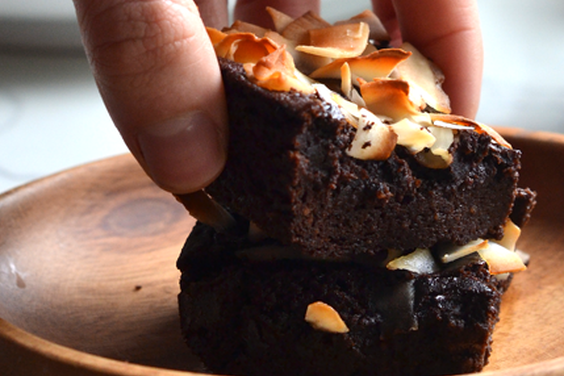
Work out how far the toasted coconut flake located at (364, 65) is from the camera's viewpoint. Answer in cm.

~38.6 cm.

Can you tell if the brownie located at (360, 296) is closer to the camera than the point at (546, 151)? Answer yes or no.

Yes.

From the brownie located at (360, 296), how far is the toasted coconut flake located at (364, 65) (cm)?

~4.3 cm.

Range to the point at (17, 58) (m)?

~0.558 m.

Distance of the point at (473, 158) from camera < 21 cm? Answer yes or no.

No.

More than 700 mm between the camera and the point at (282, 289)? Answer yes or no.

No.

